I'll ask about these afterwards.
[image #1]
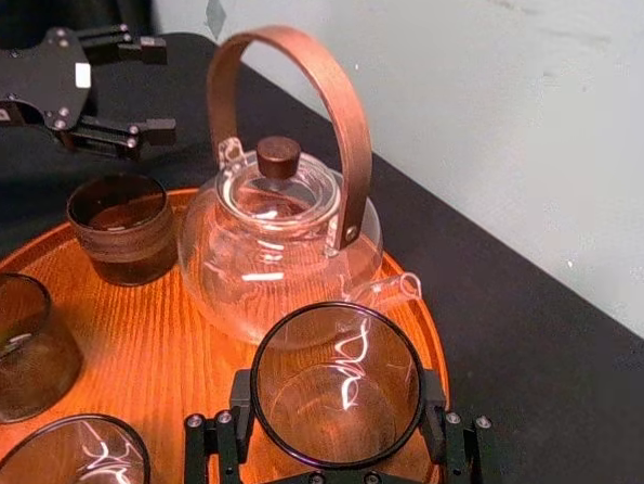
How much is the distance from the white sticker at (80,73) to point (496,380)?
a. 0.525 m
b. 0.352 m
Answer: b.
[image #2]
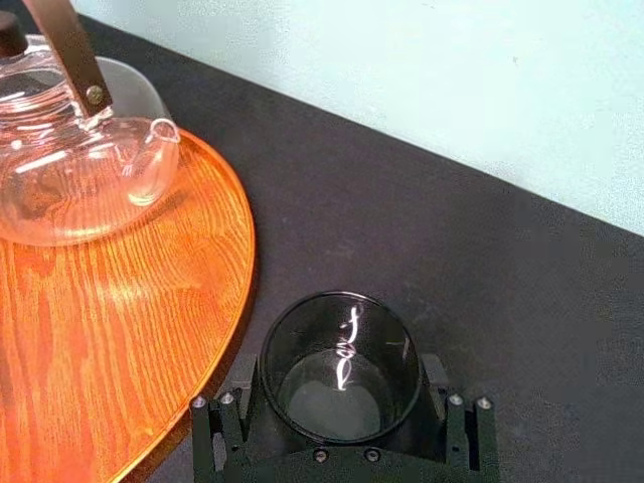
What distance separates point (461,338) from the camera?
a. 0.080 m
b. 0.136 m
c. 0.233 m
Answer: c.
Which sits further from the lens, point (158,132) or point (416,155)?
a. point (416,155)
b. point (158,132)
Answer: a.
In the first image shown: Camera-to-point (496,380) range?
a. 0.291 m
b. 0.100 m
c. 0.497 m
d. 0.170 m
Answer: a.
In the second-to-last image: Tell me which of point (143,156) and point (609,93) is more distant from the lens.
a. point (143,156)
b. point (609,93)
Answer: a.
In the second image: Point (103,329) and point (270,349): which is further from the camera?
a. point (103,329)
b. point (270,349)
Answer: a.
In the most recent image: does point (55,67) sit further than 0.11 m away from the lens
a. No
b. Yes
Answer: b.
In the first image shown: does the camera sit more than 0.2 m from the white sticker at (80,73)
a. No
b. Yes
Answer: b.
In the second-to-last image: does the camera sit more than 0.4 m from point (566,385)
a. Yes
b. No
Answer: b.
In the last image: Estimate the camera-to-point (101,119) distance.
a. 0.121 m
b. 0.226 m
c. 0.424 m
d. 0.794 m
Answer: b.
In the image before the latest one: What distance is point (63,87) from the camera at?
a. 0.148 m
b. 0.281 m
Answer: b.
